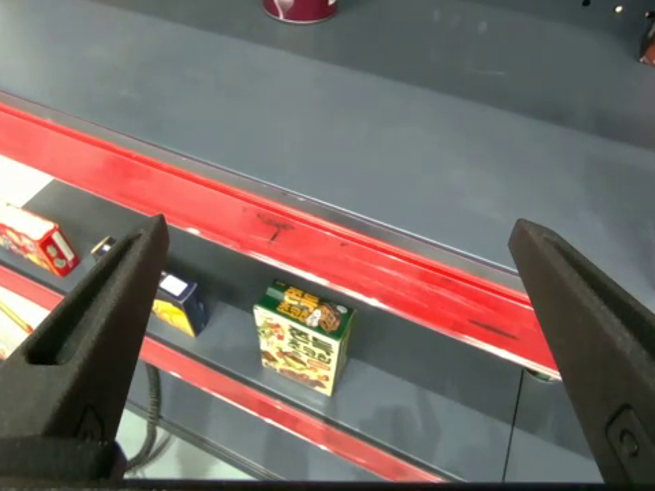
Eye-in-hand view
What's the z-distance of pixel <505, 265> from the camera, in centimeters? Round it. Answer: Roughly 25 centimeters from the viewpoint.
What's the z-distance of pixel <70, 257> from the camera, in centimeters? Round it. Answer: Roughly 68 centimeters from the viewpoint.
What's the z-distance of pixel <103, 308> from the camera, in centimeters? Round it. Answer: Roughly 9 centimeters from the viewpoint.
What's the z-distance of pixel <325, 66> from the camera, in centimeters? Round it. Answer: Roughly 36 centimeters from the viewpoint.
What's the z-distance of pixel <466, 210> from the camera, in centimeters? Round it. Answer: Roughly 28 centimeters from the viewpoint.
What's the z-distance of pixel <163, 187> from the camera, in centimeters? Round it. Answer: Roughly 29 centimeters from the viewpoint.
